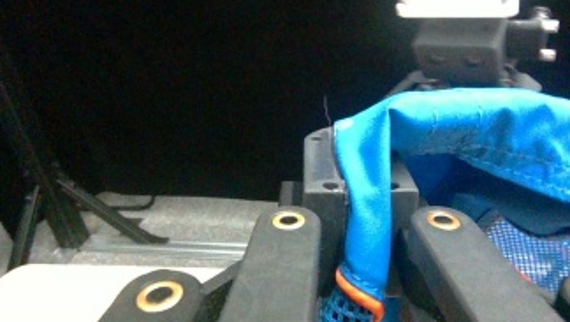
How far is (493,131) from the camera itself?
92mm

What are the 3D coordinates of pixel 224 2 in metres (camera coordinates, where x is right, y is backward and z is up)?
(-0.182, -1.153, 0.480)

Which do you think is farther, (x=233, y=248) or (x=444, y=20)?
(x=233, y=248)

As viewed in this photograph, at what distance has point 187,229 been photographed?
156.5 centimetres

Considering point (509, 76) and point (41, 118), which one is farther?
point (41, 118)

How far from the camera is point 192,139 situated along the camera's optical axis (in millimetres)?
1485

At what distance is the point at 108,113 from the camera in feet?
4.821

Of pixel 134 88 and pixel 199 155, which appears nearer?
pixel 134 88

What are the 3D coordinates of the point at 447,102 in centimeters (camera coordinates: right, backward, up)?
(3.9, -8.8, 1.4)

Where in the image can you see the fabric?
(507, 139)

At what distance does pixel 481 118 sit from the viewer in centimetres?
8.9

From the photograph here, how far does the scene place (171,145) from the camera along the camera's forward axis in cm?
151.9

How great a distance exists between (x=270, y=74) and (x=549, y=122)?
1209 millimetres

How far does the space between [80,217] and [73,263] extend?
177 mm

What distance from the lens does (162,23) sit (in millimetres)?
1232

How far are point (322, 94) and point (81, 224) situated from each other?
107.6 cm

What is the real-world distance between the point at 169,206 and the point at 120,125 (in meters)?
0.417

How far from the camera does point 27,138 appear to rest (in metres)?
1.277
